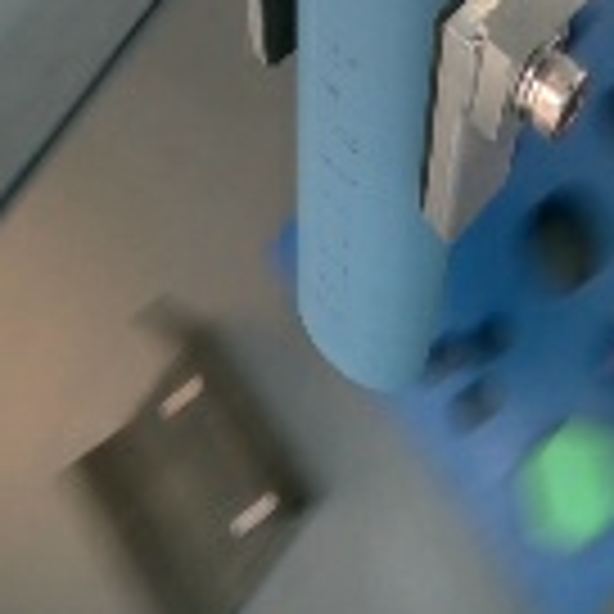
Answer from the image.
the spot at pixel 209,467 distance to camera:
0.46 m
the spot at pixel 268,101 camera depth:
0.49 m
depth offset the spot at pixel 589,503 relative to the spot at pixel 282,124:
-0.17 m
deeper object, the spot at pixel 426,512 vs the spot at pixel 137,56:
The spot at pixel 137,56
